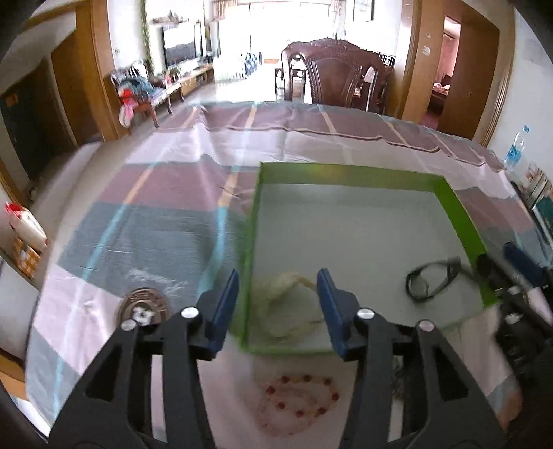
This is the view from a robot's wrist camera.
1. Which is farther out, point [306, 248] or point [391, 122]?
Point [391, 122]
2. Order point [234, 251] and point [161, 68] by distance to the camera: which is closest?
Point [234, 251]
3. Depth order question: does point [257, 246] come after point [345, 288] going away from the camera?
Yes
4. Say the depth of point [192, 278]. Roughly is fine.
~9 inches
